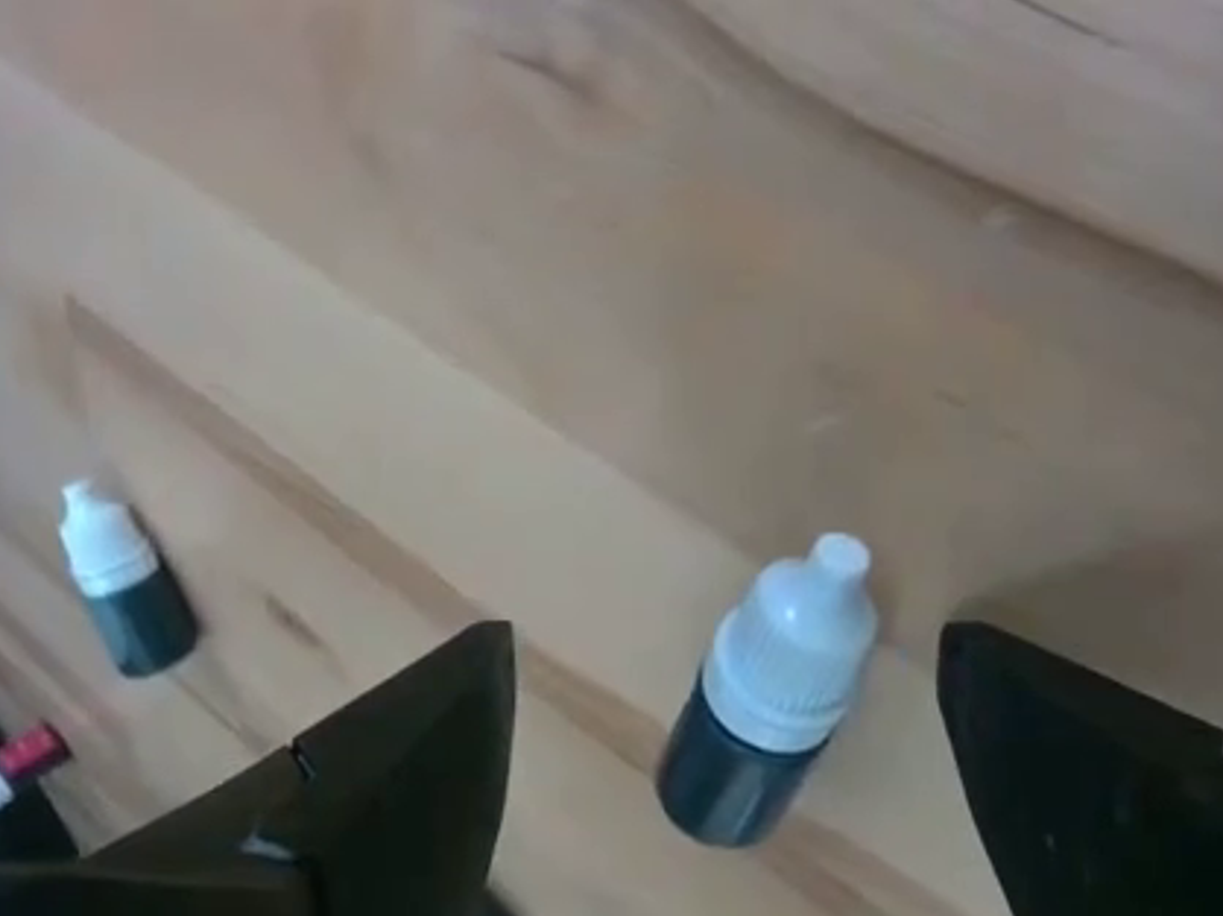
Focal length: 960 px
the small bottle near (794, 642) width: 0.7 inches
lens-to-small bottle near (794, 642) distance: 4.2 inches
